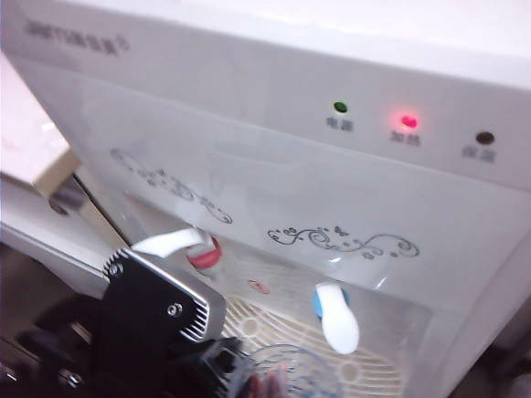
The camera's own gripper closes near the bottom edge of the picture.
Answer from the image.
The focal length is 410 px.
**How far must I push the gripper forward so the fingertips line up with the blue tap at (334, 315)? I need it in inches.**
4.6

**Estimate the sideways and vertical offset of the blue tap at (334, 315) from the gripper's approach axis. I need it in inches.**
right by 1.1, down by 3.8

